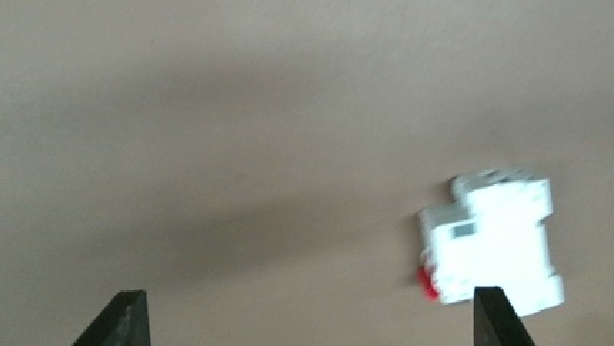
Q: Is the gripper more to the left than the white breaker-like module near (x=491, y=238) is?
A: yep
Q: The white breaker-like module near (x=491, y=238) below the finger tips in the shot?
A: nope
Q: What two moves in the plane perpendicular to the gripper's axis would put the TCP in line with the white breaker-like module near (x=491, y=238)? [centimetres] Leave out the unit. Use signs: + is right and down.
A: (9.2, 3.4)
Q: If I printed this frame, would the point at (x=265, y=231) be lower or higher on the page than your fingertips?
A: higher
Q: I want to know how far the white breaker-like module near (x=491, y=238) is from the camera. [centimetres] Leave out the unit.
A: 30.4
